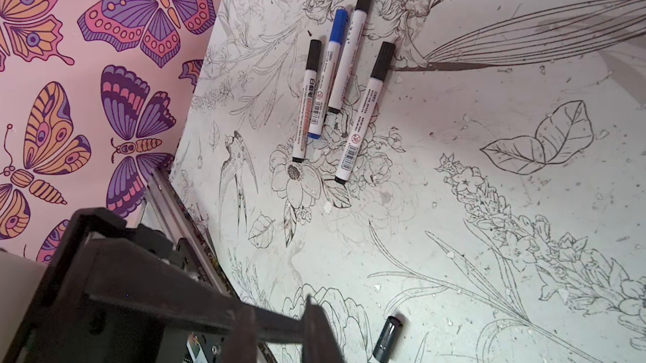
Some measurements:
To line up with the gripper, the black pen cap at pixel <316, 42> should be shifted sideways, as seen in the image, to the left.
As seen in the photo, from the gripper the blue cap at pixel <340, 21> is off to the right.
